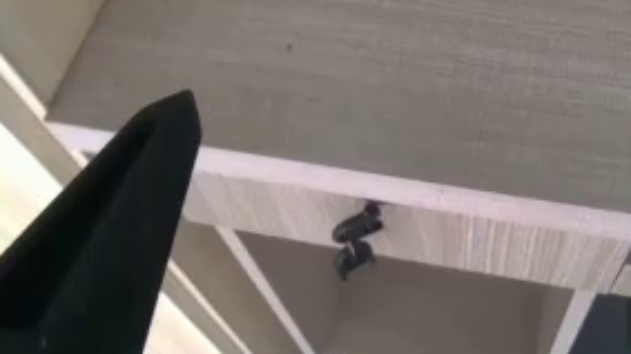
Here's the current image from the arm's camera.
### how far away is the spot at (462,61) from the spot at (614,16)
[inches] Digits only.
3.6

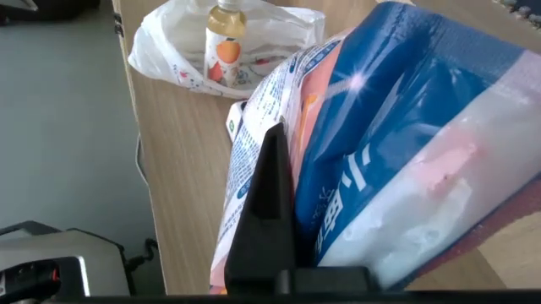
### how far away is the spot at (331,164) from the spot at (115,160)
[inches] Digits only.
51.8

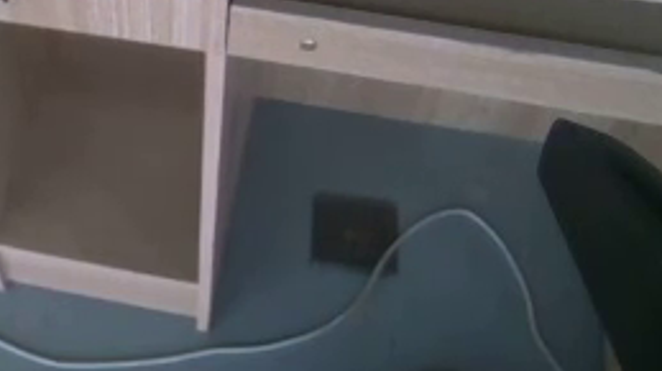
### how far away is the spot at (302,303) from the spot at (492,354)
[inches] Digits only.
9.7

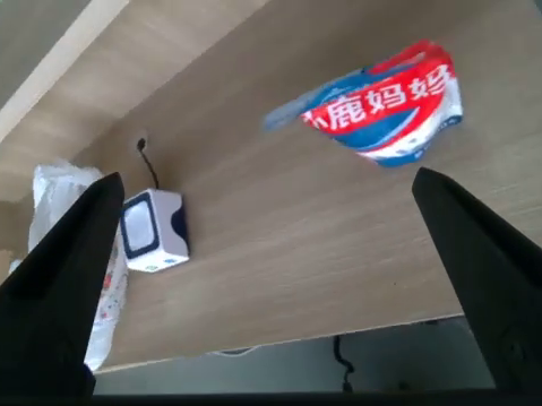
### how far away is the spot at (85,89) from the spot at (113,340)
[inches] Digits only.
18.4

